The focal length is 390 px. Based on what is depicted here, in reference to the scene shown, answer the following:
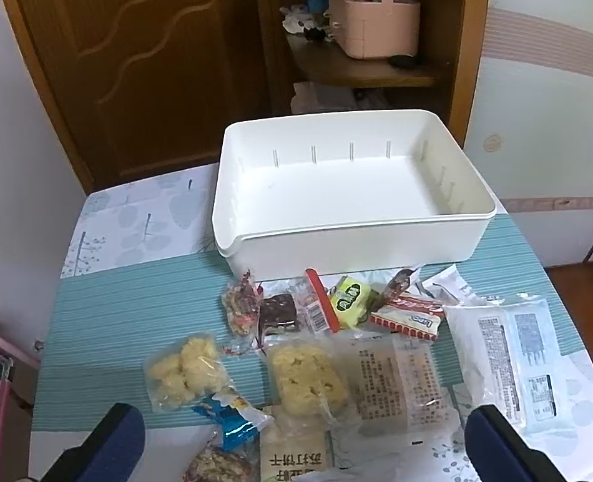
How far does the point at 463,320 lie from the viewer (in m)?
0.336

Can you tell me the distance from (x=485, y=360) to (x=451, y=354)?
5.5 cm

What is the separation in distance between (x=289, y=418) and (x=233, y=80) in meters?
1.237

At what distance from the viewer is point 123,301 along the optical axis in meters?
0.444

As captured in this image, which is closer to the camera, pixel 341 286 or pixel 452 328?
pixel 452 328

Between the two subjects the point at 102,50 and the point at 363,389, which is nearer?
the point at 363,389

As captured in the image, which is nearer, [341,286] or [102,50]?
[341,286]

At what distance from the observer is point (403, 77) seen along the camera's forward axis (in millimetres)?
746

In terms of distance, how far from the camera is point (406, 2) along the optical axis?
28.12 inches

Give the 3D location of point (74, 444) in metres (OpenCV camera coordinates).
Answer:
(-0.241, 0.207, 0.318)

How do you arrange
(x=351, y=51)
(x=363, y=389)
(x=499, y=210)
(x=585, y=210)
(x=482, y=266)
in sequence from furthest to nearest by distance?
1. (x=585, y=210)
2. (x=351, y=51)
3. (x=499, y=210)
4. (x=482, y=266)
5. (x=363, y=389)

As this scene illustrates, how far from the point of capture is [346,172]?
57.3cm

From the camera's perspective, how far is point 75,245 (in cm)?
52.7

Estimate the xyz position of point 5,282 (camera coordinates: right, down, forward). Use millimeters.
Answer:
(-873, 87, 911)

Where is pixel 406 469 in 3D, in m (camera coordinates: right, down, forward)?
(0.098, 0.197, 0.285)

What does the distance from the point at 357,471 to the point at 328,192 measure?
37.9 cm

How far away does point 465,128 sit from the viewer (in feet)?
2.506

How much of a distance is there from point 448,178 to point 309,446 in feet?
1.262

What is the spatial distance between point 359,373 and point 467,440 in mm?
226

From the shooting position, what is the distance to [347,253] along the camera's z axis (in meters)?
0.407

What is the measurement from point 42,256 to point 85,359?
0.980 m

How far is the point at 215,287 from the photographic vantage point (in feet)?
1.470

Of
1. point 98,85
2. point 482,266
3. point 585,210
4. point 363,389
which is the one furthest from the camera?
point 98,85
